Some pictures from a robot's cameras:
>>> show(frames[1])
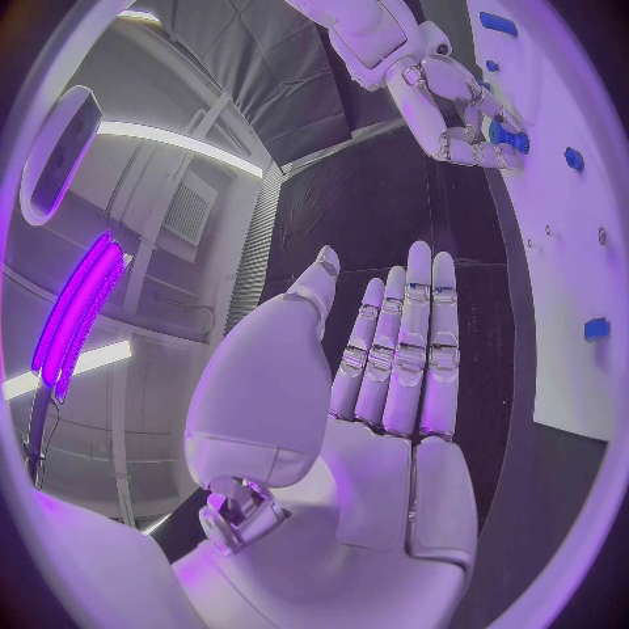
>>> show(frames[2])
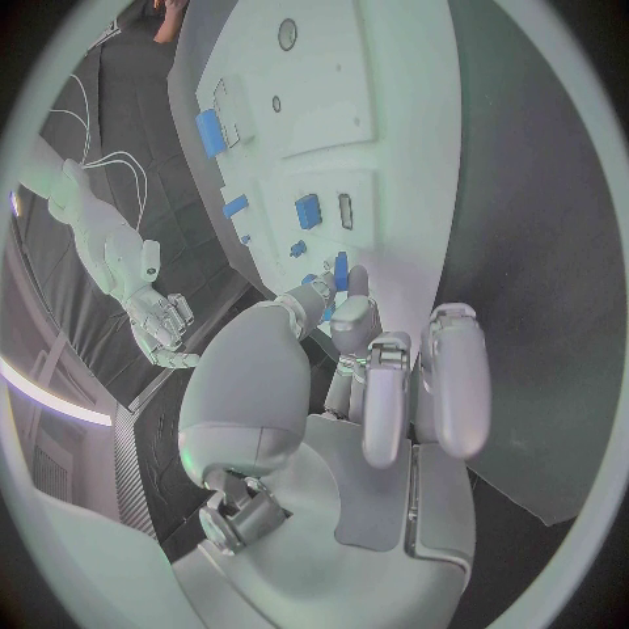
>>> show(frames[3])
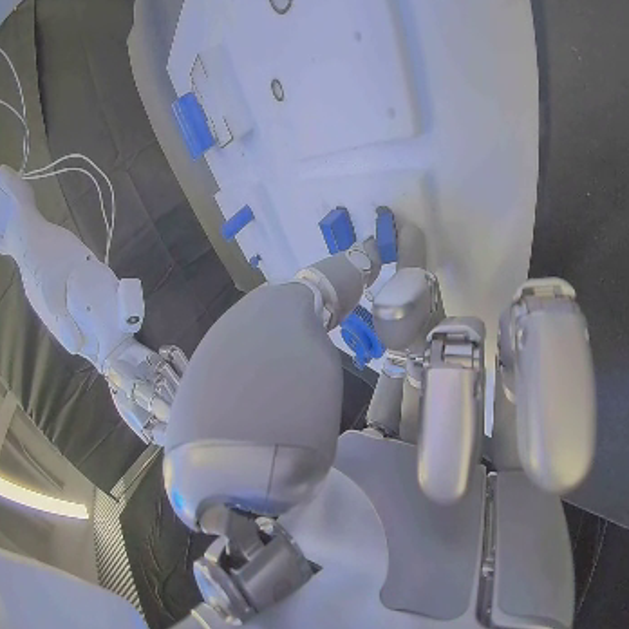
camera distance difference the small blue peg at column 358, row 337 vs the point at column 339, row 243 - 0.3 feet
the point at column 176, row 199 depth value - 3.2 feet
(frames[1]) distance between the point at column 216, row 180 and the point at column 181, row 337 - 4.8 feet
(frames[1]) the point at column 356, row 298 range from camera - 2.5 feet
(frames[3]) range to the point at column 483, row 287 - 0.4 feet
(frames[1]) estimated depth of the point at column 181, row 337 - 5.0 feet
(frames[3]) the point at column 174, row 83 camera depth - 0.8 feet
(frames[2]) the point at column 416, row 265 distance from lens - 0.4 feet
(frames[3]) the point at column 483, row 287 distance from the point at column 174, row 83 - 1.3 feet
